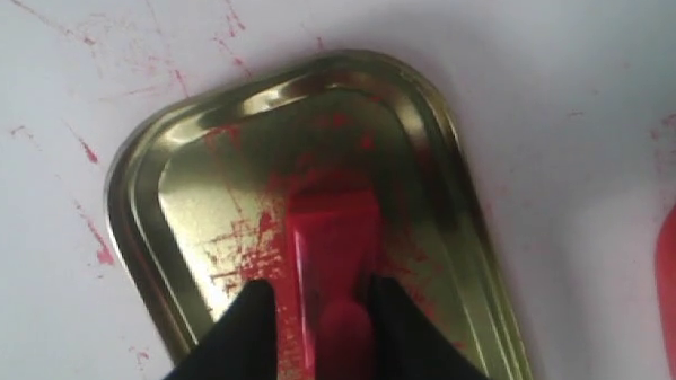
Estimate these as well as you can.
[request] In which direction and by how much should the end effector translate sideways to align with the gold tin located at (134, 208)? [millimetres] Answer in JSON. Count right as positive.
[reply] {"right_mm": -46}
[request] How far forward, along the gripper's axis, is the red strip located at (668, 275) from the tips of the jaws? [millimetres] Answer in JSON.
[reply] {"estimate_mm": 20}
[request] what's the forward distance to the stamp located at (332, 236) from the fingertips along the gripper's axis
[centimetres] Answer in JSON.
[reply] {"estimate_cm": 0.9}
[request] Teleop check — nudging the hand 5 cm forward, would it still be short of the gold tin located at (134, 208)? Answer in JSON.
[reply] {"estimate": false}
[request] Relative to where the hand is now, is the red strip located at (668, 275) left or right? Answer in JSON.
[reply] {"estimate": "right"}
